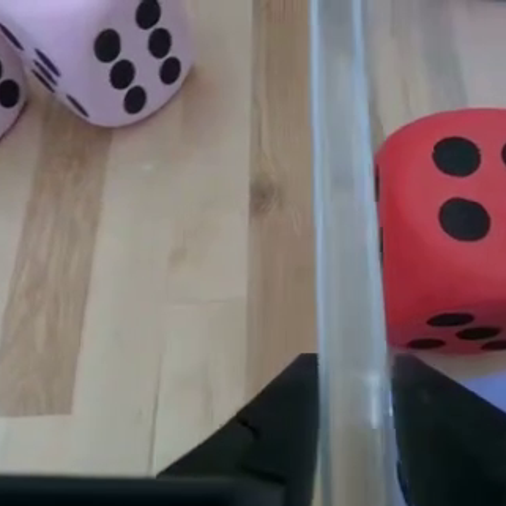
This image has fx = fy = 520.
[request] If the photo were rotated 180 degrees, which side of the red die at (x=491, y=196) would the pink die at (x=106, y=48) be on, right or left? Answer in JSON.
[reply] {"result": "right"}
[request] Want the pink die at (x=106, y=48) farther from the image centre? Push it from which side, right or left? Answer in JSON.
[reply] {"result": "right"}
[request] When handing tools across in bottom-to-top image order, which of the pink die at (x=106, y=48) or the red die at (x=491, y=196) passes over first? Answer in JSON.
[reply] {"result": "the red die"}
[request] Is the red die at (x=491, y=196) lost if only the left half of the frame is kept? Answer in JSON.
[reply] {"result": "yes"}
